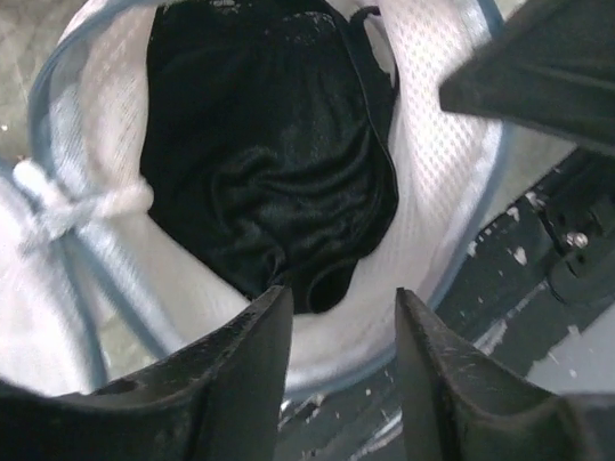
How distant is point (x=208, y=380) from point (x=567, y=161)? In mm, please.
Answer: 335 millimeters
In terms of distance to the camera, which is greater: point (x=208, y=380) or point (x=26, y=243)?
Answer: point (x=26, y=243)
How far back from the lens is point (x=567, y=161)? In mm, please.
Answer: 336 millimeters
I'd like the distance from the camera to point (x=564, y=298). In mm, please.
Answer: 345 millimeters
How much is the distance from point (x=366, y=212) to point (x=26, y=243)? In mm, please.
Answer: 154 millimeters
